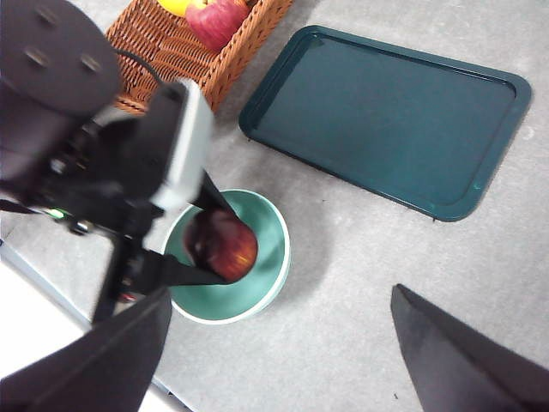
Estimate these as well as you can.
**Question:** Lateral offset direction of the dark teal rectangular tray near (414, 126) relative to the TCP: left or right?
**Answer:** right

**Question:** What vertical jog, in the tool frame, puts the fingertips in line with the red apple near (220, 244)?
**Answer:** down 5.8 cm

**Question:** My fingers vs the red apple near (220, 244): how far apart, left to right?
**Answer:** left 4.6 cm

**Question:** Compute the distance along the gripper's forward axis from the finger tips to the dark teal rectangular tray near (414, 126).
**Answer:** 28.4 cm

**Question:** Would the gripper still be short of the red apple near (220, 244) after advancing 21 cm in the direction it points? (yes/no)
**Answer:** no

